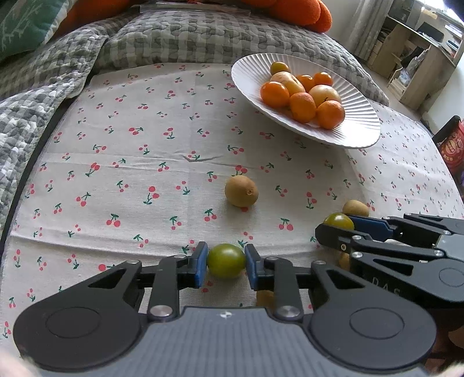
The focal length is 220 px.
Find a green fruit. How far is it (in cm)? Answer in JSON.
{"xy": [226, 262], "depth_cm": 13.7}
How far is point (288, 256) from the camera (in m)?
0.175
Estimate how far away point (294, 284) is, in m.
0.075
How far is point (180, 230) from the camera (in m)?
0.176
